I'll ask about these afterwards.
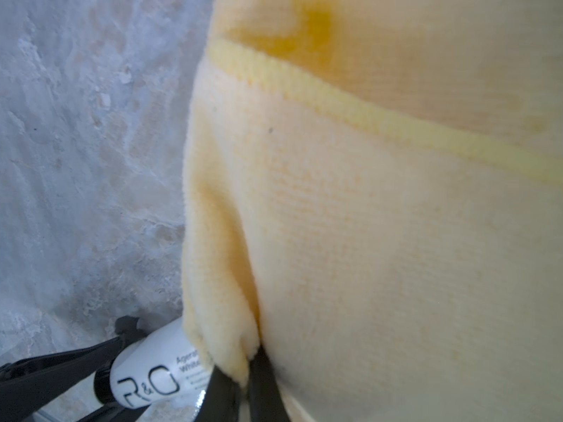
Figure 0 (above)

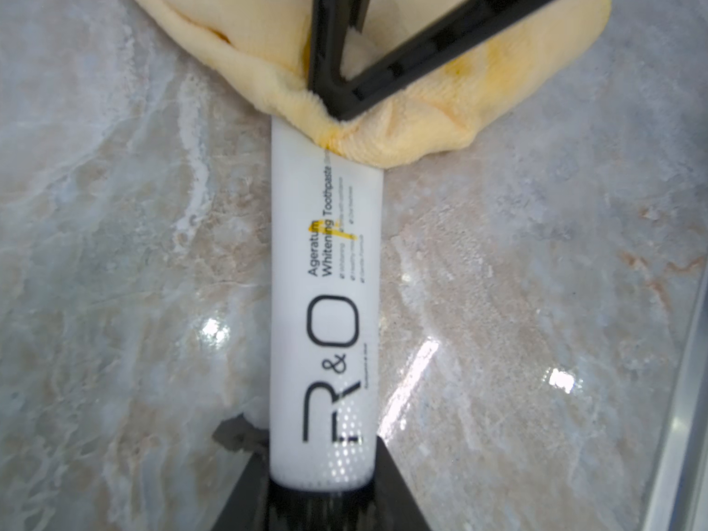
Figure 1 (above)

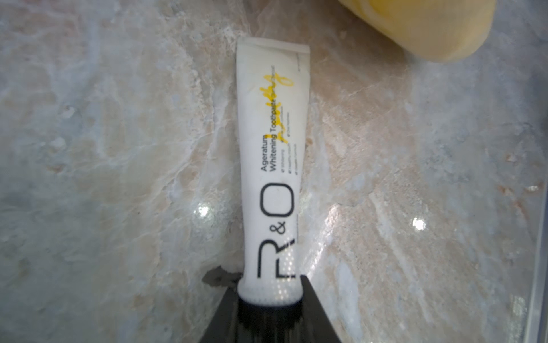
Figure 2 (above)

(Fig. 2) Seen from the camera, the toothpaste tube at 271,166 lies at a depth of nine centimetres.
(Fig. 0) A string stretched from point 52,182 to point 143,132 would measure eight centimetres.
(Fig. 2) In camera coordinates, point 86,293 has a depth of nine centimetres.
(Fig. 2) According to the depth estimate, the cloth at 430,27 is ten centimetres from the camera.
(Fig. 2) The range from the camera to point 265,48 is twelve centimetres.
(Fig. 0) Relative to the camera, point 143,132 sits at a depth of ten centimetres.
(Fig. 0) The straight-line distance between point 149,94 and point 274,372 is eleven centimetres.
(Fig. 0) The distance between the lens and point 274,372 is eight centimetres.
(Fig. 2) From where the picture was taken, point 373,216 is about twelve centimetres away.
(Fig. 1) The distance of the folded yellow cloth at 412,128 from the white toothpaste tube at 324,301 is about seven centimetres.
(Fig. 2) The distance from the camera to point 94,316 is nine centimetres.
